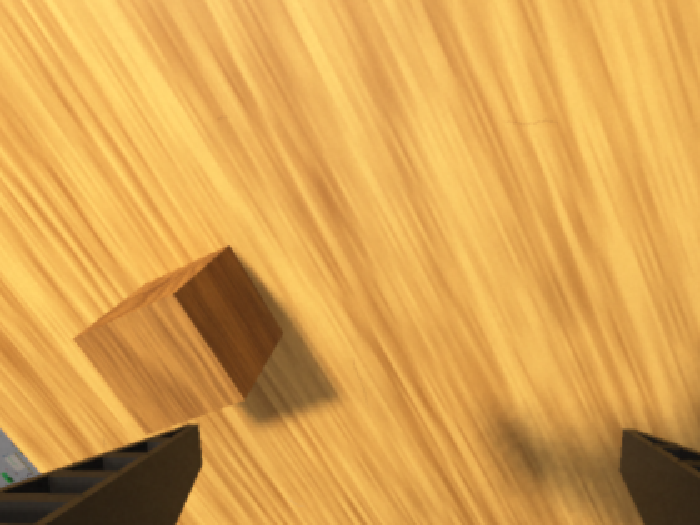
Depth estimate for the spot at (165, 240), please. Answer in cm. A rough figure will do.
25 centimetres.

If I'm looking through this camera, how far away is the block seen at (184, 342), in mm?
It's 202 millimetres away.

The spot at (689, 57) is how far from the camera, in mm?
About 175 millimetres.

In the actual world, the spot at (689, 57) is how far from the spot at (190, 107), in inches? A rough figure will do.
About 8 inches apart.

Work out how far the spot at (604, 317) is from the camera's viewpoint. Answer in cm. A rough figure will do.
Roughly 22 centimetres.

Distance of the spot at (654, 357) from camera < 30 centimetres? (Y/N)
Y.

